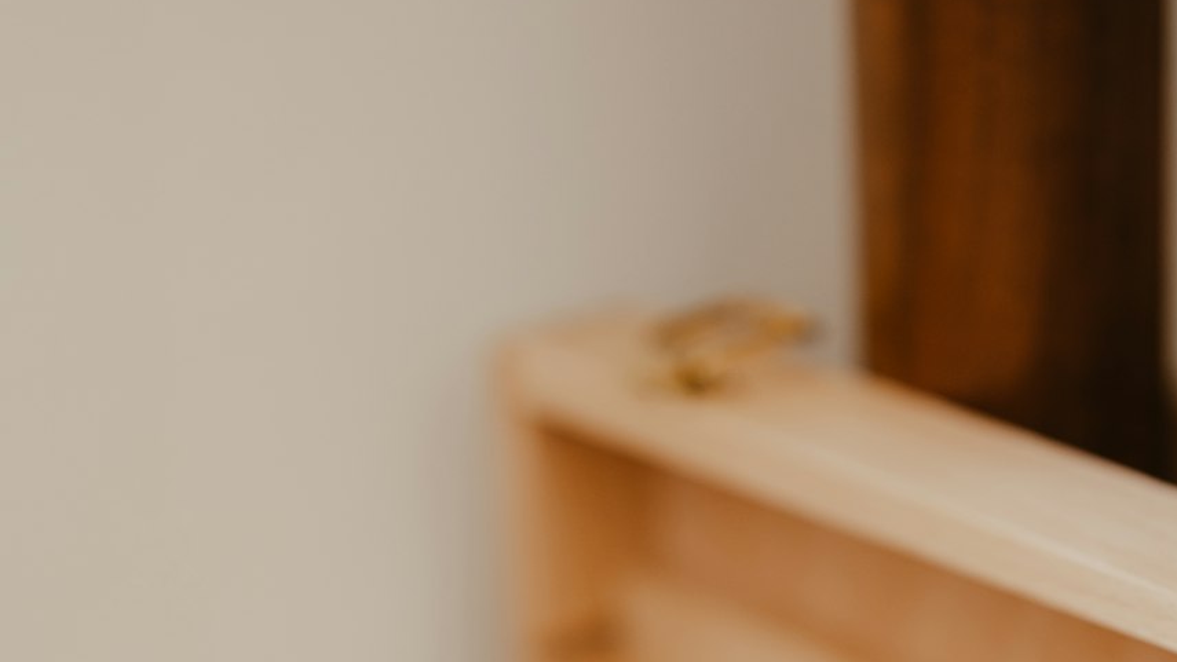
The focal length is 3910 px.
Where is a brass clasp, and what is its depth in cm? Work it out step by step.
Position in the image: (724, 339)
Edge pixels: (661, 355), (810, 315)
Size in pixels = √((810 − 661)² + (355 − 315)²) = 154 px
Actual size ≈ 3.0 cm
Depth = focal length × actual size / size in pixels = 3910 × 3.0 / 154 = 76.2 cm
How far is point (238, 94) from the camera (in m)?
0.776
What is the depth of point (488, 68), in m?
0.805
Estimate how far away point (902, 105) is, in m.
0.741
